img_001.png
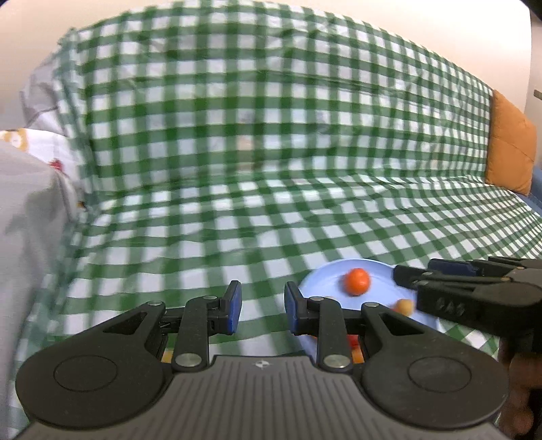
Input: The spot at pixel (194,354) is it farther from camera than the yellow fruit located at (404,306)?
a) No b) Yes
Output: a)
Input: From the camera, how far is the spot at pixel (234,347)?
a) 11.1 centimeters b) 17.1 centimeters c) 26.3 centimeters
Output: c)
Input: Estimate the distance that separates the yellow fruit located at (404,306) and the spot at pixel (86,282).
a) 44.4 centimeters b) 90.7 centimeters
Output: a)
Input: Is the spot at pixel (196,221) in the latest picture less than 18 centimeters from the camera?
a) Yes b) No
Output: b)
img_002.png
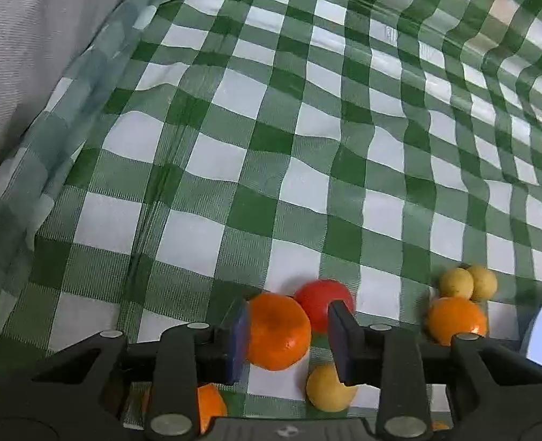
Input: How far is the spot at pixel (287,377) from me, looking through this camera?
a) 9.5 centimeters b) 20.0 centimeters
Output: b)
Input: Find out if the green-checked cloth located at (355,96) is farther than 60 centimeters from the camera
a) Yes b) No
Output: b)
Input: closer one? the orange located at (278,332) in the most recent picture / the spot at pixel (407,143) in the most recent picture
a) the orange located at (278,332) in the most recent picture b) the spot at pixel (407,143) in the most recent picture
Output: a)
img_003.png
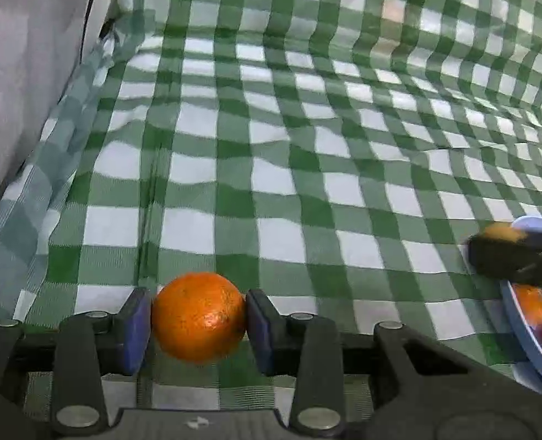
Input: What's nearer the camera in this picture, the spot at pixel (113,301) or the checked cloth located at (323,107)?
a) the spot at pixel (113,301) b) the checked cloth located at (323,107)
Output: a)
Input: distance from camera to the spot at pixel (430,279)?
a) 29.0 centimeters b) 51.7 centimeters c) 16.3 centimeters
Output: a)
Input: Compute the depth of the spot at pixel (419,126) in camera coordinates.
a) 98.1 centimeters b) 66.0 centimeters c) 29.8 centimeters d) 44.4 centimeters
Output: d)
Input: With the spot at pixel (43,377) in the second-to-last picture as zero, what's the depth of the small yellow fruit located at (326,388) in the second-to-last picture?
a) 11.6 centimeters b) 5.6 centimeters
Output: a)
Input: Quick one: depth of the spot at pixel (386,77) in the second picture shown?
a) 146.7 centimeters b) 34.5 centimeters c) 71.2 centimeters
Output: b)
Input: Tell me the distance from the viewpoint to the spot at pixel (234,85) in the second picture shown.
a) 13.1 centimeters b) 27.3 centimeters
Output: b)
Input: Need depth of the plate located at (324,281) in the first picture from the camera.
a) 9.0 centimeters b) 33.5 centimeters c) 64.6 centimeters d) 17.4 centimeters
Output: b)
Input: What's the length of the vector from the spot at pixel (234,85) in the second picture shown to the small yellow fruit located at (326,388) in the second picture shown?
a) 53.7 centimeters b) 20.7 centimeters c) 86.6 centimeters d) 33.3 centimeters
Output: b)
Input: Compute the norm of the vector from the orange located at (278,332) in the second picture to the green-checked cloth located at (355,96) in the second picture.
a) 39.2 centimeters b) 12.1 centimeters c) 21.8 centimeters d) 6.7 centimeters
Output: c)
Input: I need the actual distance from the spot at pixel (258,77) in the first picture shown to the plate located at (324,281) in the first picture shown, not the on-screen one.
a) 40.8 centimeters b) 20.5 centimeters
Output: a)
